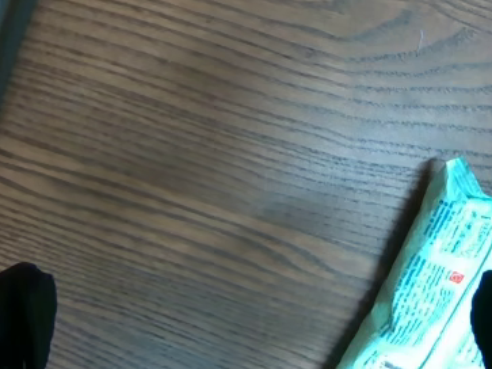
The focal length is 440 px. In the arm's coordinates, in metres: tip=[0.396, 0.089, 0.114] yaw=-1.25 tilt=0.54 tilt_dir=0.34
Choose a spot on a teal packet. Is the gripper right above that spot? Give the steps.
Teal packet: at (476, 235)
Where the gripper would land: (260, 224)
Gap right in the picture ≈ 0.091 m
Gap up in the picture ≈ 0.000 m
Picture right, in the arm's axes = (cos(yaw), sin(yaw)) = (cos(-1.25), sin(-1.25)) = (0.315, -0.949)
Picture up, in the arm's axes = (-sin(yaw), cos(yaw)) = (0.949, 0.315)
Move = gap right * picture right + gap up * picture up = 0.091 * (0.315, -0.949) + 0.000 * (0.949, 0.315) = (0.029, -0.086) m
Goal = tip + move = (0.396, 0.089) + (0.029, -0.086) = (0.425, 0.003) m
Length of the move = sqrt(0.029^2 + (-0.086)^2) = 0.091 m
Lined up (within 0.02 m)? 0.091 >= 0.02, so no
